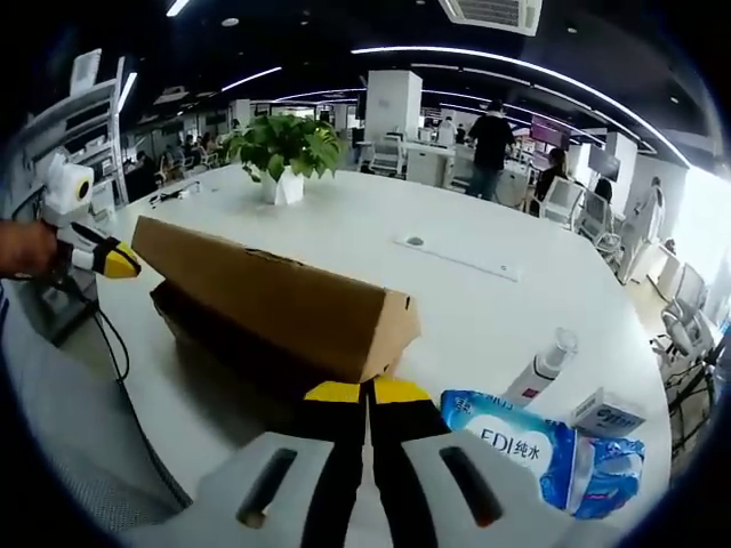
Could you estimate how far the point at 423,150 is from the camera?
2776 mm

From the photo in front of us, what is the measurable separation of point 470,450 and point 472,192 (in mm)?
2919

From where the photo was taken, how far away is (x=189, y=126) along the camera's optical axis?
4.357 m

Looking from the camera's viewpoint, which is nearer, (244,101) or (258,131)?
(258,131)

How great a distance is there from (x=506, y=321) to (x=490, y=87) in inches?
246.10

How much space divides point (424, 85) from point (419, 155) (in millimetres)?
3971

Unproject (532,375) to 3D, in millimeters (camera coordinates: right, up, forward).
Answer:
(158, -100, 172)

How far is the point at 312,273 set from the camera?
0.333 feet

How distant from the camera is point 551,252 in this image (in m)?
0.564

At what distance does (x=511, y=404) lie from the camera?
0.586 ft

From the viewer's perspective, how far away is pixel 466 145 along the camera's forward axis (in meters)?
2.478

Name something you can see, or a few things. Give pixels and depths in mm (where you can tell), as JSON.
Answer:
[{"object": "potted plant", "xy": [283, 148], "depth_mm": 586}, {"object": "cable", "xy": [114, 354]}, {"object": "small white carton", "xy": [605, 411]}, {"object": "spray bottle", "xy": [543, 365], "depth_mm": 164}, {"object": "lid", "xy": [263, 297], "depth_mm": 106}, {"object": "blue wet-wipe pack", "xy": [537, 440], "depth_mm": 145}]

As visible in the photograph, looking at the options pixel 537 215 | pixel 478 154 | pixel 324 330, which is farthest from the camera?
pixel 478 154

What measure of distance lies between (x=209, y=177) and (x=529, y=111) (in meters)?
6.575

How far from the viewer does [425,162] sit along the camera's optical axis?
2.847m

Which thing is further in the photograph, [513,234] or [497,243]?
[513,234]

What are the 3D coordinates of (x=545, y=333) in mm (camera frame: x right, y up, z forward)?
(296, -106, 307)

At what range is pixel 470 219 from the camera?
2.309ft
